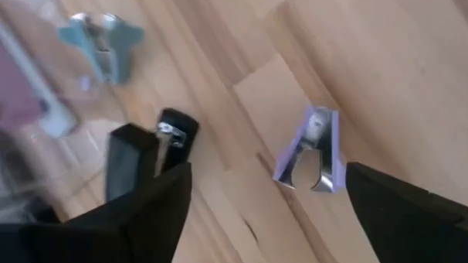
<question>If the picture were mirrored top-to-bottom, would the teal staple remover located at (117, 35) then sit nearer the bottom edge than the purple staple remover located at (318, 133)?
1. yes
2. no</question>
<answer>1</answer>
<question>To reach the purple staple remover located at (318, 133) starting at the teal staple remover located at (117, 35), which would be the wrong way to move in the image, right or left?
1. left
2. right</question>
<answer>1</answer>
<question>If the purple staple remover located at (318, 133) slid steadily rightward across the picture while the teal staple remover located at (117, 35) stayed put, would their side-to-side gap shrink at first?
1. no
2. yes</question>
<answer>1</answer>
